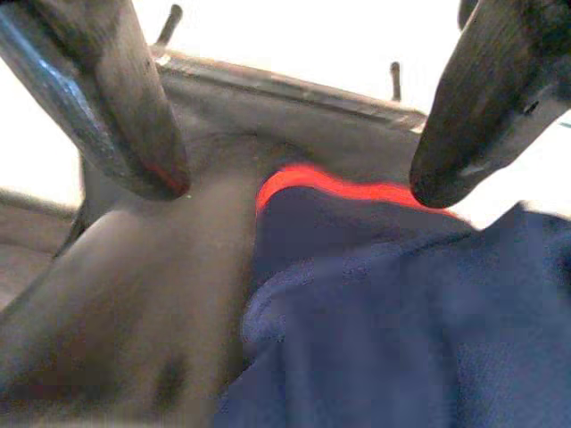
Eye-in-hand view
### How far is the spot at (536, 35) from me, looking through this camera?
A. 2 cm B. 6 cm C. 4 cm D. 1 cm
B. 6 cm

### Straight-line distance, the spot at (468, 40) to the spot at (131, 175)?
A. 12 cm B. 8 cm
B. 8 cm

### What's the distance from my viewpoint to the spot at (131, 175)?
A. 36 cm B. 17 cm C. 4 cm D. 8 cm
D. 8 cm

